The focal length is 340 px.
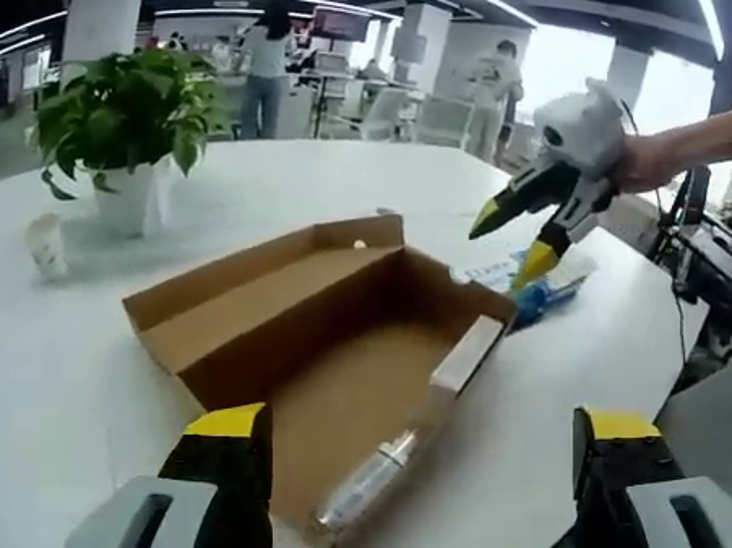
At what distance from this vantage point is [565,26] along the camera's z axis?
390.1cm

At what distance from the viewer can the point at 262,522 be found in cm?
7.1

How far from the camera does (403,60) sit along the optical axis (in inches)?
140.59

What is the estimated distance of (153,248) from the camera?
46.6cm

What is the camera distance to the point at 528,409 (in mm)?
325

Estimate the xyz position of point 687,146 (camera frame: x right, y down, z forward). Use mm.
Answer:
(309, -127, 208)

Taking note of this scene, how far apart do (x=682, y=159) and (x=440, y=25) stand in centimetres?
716.9

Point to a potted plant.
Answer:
(124, 125)

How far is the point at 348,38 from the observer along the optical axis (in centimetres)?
288.8

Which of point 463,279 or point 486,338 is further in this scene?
point 463,279

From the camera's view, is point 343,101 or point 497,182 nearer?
point 497,182

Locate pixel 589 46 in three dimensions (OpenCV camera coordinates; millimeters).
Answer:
(3402, -3664, 3690)

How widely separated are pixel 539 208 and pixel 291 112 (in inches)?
122.44

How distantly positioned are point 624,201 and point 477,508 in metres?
2.57

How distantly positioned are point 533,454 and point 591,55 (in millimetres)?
6005

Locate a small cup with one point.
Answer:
(44, 244)

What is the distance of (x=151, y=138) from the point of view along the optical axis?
402 millimetres

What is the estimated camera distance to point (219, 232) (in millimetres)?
533

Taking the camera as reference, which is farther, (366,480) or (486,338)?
(486,338)

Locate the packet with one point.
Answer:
(536, 287)
